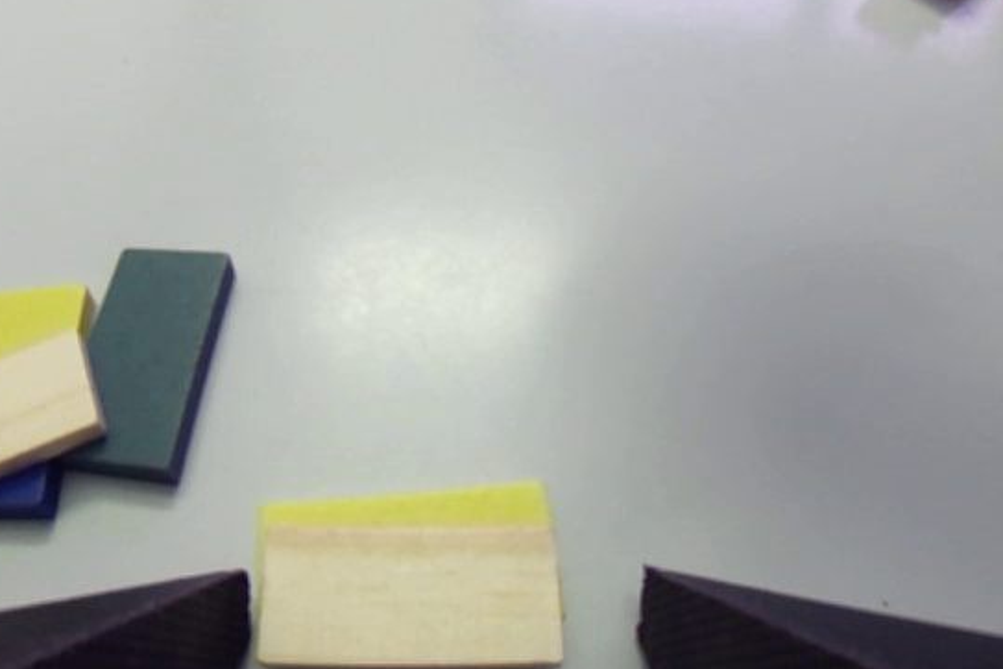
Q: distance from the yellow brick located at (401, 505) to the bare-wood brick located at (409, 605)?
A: 0.016 meters
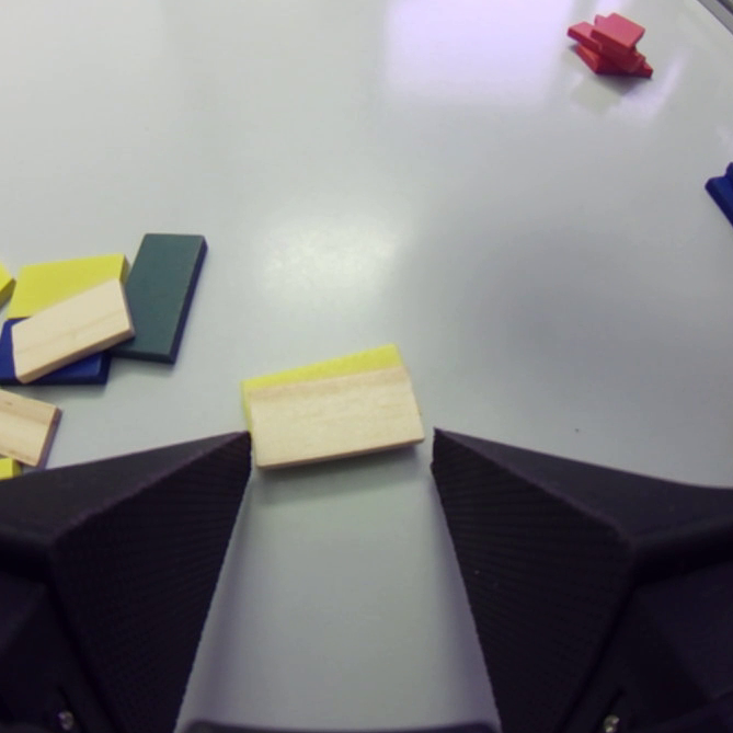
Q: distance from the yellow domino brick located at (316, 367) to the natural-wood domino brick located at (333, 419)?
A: 0.014 meters
